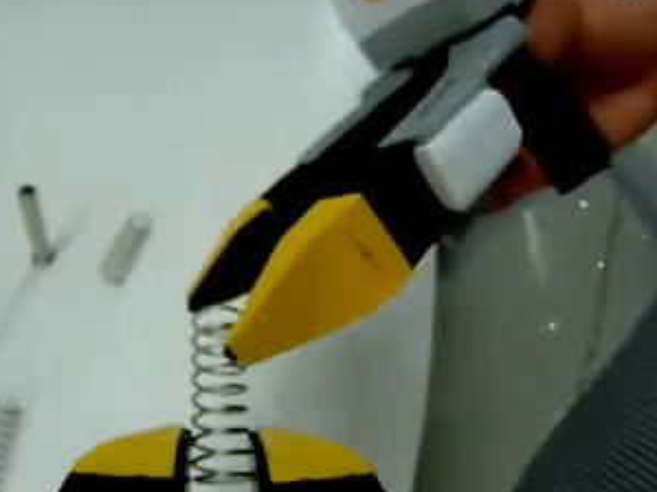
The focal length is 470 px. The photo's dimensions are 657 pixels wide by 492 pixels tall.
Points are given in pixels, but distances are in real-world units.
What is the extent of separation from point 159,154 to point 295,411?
237mm

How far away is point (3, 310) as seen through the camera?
0.222 metres

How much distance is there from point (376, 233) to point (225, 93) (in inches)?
15.09

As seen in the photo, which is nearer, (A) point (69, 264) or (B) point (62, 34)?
(A) point (69, 264)

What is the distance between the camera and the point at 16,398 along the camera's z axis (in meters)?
0.191

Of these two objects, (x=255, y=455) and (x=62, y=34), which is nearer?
(x=255, y=455)

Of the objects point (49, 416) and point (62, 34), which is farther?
point (62, 34)

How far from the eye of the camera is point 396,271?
125 mm

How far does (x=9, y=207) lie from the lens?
0.277m

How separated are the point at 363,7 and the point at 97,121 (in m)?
0.306

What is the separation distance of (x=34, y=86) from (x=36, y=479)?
1.317 feet

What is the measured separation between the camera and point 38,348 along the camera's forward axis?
215 mm

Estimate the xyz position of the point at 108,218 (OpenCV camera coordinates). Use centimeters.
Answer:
(-15.0, -1.8, 29.6)

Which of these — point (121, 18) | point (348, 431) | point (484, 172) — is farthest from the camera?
point (121, 18)

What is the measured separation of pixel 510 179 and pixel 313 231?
9.9 centimetres

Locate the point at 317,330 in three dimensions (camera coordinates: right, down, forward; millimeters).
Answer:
(-2, 22, 123)

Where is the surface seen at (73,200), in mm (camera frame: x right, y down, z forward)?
(-182, -31, 298)

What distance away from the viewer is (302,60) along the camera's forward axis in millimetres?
558

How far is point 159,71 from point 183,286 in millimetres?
307

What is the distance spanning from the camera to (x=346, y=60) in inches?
23.05

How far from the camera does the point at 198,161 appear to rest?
1.191 ft

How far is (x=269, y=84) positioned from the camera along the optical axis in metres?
0.486

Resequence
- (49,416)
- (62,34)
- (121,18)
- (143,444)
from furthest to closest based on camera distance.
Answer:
(121,18)
(62,34)
(49,416)
(143,444)
